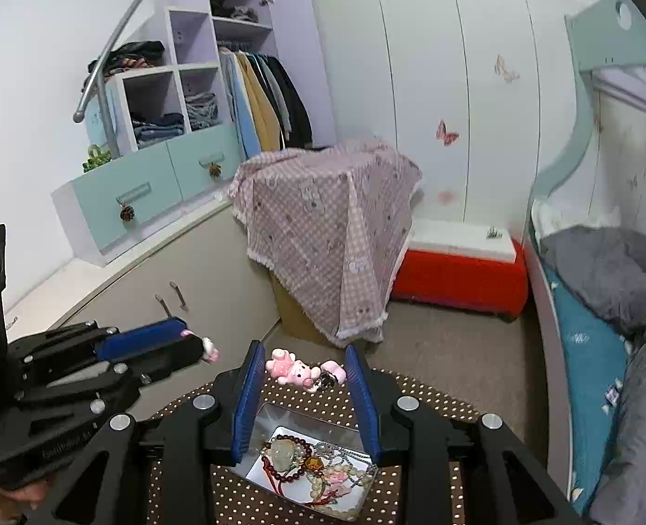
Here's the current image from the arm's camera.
Check whether the distance from the camera to the spot at pixel (461, 109) exceeds 70 cm. Yep
i need the depth for the spot at pixel (314, 259)
Measure in cm. 106.7
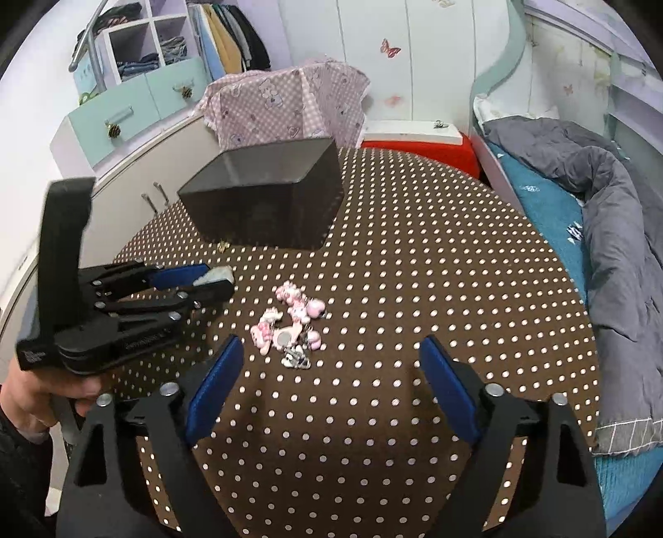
Check whether the distance from the camera to the spot at pixel (159, 210) exceeds 150 cm. Nope
i need the depth for the spot at pixel (377, 419)
Measure in cm. 12.3
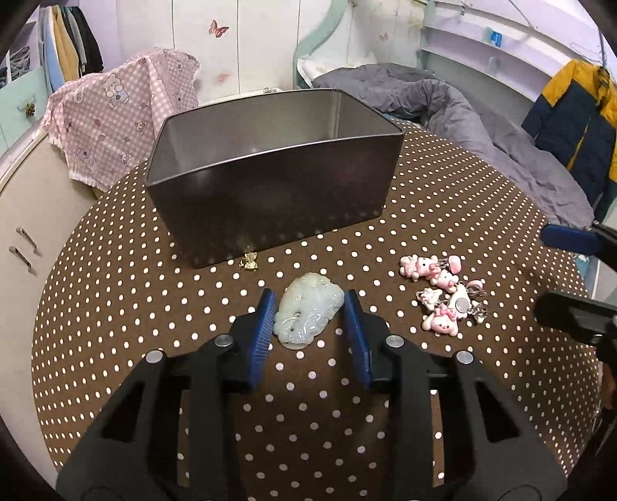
Check whether the distance from the camera to the spot at pixel (215, 60) exceeds 200 cm. Nope
i need the depth for the spot at pixel (508, 177)
Measure in cm. 59.3
